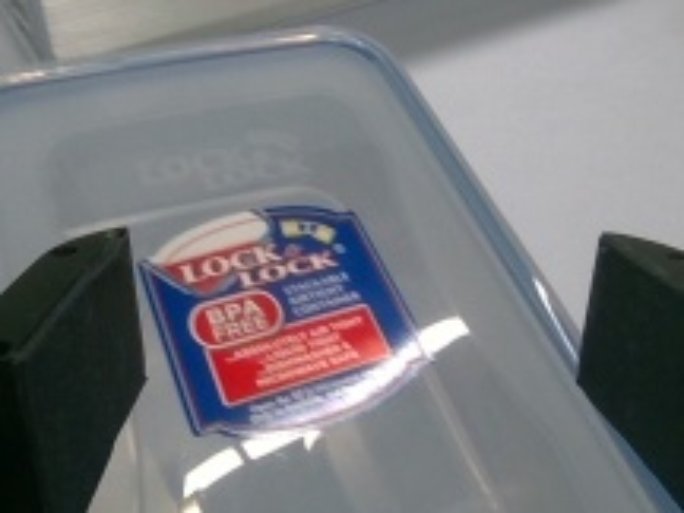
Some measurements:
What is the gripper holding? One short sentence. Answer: The gripper does not appear to be holding anything.
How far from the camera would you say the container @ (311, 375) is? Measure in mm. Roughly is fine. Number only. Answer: 208
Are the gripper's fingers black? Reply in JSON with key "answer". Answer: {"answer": "yes"}
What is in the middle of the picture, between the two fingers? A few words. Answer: A clear plastic container with a label
